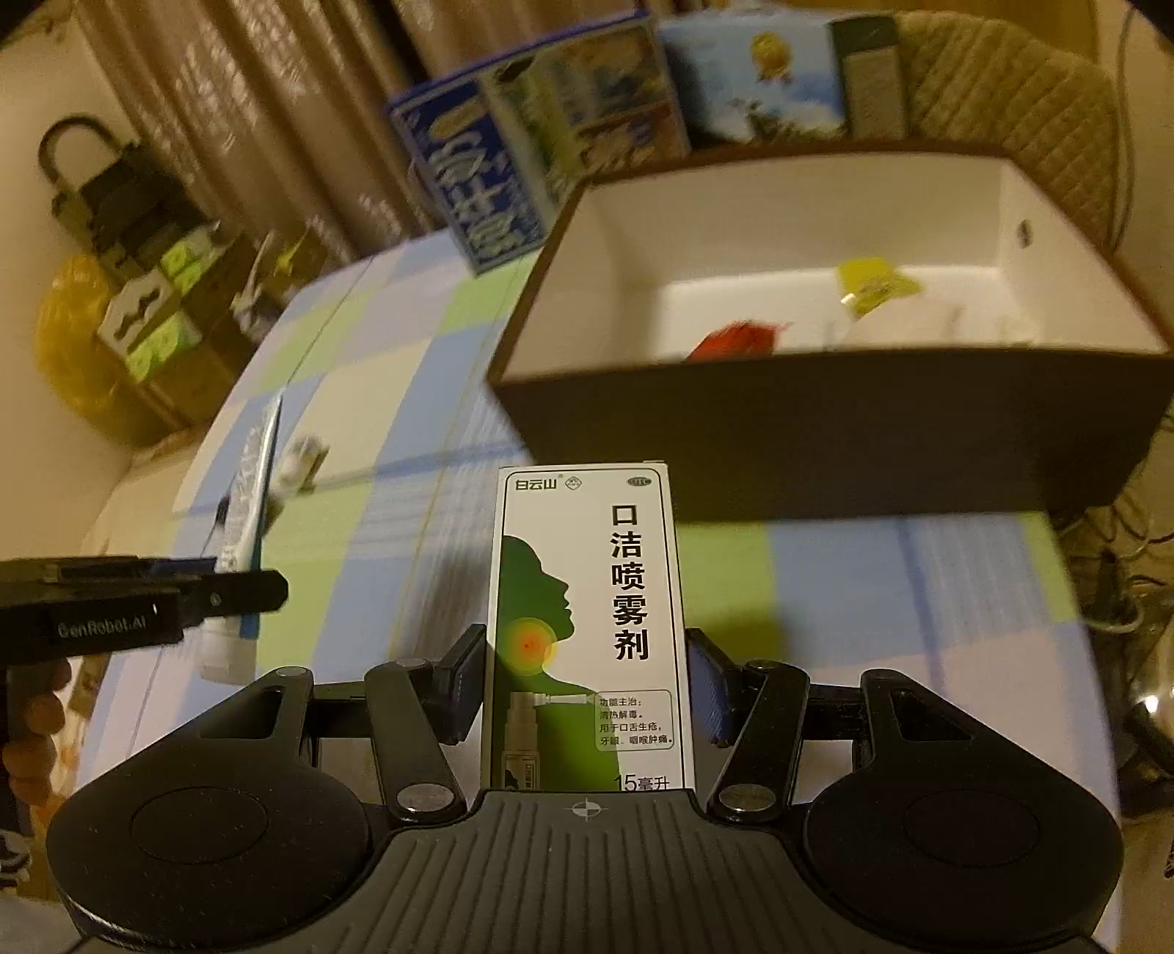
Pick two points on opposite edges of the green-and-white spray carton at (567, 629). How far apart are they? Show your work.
Real size ≈ 4.9 cm
Edges: (486, 632), (683, 625)
Size in the image = √((683 - 486)² + (632 - 625)²) = 197 px
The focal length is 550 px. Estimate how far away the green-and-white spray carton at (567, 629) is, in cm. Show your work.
Depth = focal length × real size / size in the image = 550 × 4.9 / 197 = 13.7 cm
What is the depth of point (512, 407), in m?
0.252
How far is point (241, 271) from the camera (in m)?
1.197
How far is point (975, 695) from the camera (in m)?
0.197
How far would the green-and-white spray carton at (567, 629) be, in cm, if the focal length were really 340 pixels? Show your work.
Depth = focal length × real size / size in the image = 340 × 4.9 / 197 = 8.5 cm
